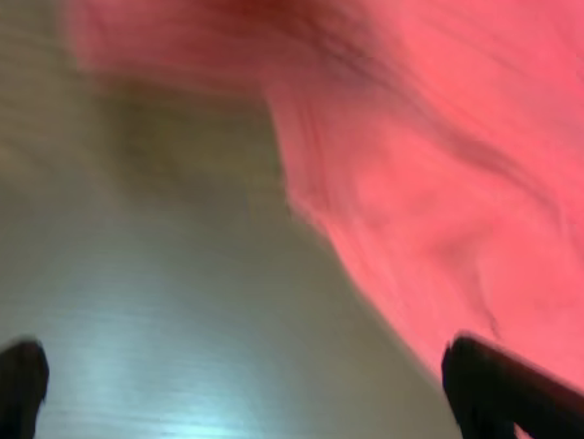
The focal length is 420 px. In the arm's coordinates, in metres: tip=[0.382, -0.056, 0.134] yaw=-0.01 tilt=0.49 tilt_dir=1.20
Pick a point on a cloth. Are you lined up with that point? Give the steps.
Cloth: at (470, 154)
Spot straight below the gripper: (196, 270)
Error right in the image ≈ 0.167 m
Error up in the image ≈ 0.071 m
Image right, in the arm's axes = (cos(yaw), sin(yaw)) = (cos(-0.01), sin(-0.01)) = (1.000, -0.010)
Image up, in the arm's axes = (-sin(yaw), cos(yaw)) = (0.010, 1.000)
Move = error right × image right + error up × image up = 0.167 × (1.000, -0.010) + 0.071 × (0.010, 1.000) = (0.168, 0.069) m
Goal = tip + move = (0.382, -0.056) + (0.168, 0.069) = (0.550, 0.013) m
Length of the move = √(0.168² + 0.069²) = 0.182 m
Lined up (within 0.02 m)? 0.182 ≥ 0.02, so no
